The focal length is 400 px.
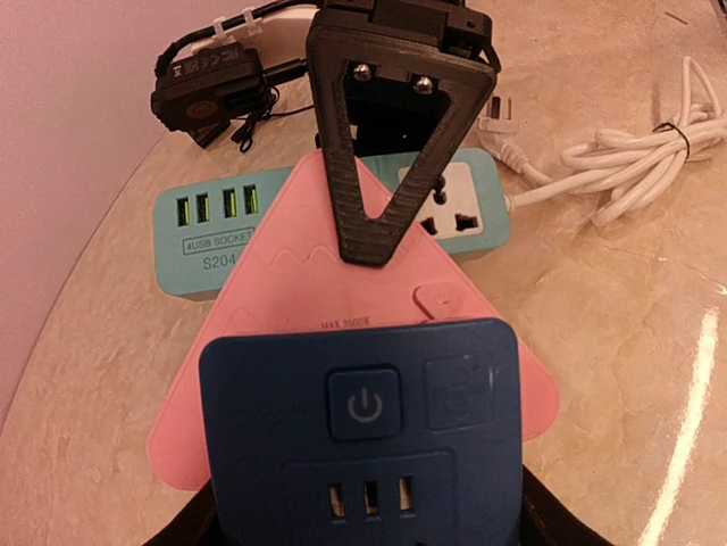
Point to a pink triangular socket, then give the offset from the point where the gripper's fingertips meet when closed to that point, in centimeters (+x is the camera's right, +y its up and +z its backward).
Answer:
(284, 296), offset (-2.7, 4.3, -3.2)

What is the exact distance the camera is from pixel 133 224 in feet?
1.42

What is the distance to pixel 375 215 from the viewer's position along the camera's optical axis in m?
0.13

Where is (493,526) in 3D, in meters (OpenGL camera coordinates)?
(0.024, -0.047, -0.062)

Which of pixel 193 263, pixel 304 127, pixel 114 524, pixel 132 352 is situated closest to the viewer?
pixel 193 263

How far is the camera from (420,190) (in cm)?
12.8

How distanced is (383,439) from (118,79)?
0.59 metres

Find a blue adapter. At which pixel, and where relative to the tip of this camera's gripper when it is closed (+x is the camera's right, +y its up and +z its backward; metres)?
[364, 444], offset (-0.001, 0.022, 0.031)

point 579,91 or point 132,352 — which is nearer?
point 579,91

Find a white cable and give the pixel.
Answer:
[636,159]

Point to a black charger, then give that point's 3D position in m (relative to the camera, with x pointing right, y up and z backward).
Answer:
(205, 91), at (-0.070, 0.080, -0.155)

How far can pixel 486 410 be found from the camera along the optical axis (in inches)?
2.57

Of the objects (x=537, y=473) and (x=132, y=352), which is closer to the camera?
(x=537, y=473)

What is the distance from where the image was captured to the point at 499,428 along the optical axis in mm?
65

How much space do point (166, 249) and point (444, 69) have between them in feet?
0.44

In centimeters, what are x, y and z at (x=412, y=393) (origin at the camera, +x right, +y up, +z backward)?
(0.8, -2.0, -6.5)

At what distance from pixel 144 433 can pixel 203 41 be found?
11.37 inches

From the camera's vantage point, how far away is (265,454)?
6.3cm

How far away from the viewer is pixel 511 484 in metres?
0.06

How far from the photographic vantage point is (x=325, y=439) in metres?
0.06

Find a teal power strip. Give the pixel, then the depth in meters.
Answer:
[216, 245], 0.163 meters

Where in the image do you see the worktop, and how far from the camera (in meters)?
(613, 375), 0.181 meters

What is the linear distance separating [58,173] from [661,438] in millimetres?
649
